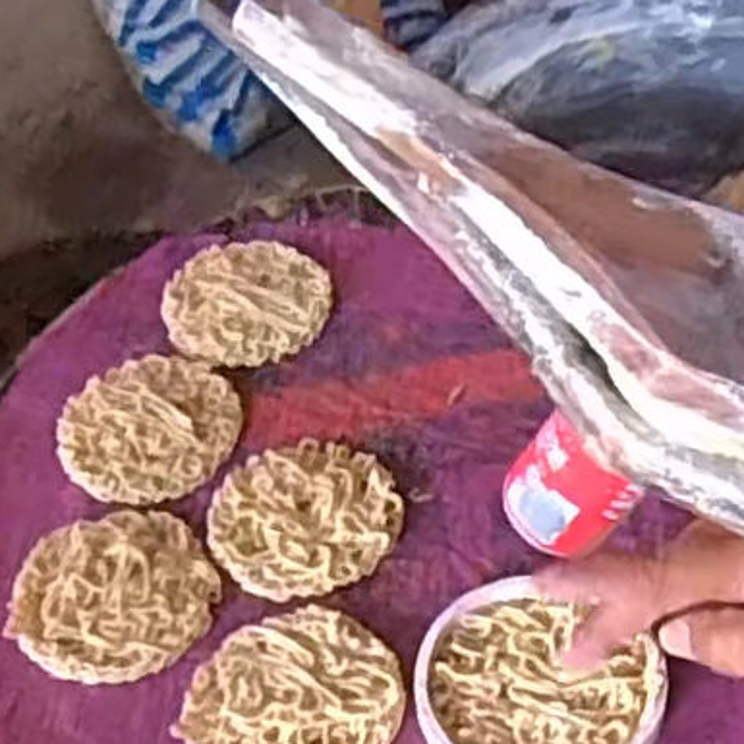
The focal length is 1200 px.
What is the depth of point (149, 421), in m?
0.505
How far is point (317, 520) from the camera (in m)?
0.477
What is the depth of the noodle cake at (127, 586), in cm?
45.7
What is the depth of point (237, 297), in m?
0.548
